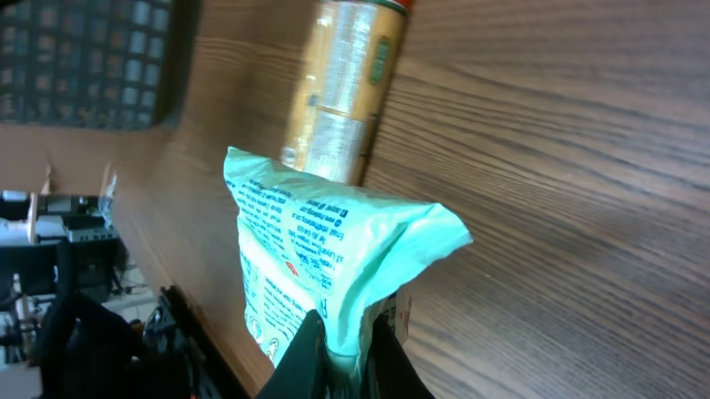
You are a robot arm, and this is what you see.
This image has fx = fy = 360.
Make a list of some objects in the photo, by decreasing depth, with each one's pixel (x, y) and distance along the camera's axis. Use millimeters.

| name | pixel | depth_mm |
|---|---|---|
| gray plastic basket | [90, 63] | 438 |
| brown cylindrical container | [351, 51] | 250 |

